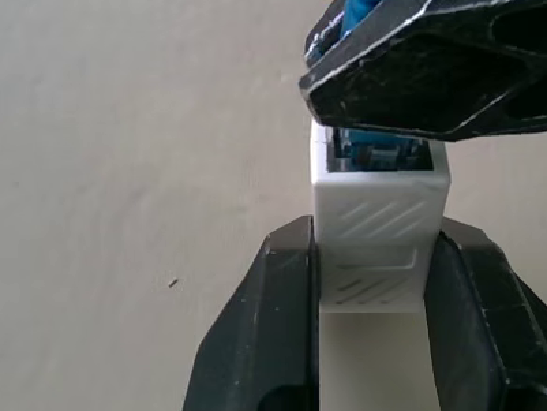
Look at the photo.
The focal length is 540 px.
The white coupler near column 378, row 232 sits 8.4 centimeters from the camera.
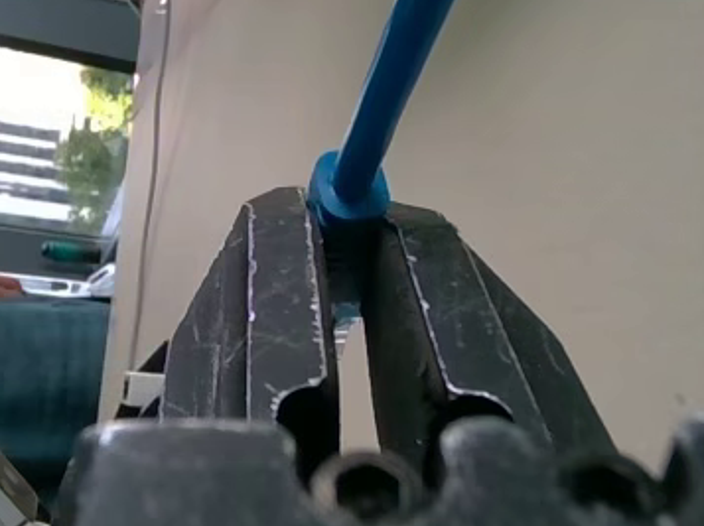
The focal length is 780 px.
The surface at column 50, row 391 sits 79.7 centimeters from the camera.
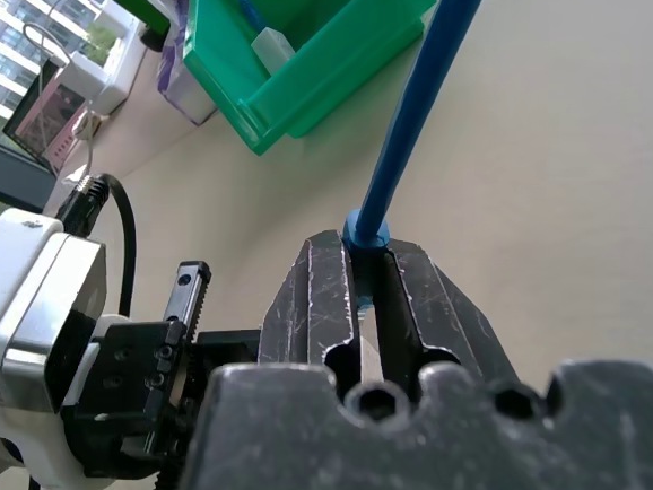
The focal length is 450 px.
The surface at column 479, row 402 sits 4.6 centimeters from the camera.
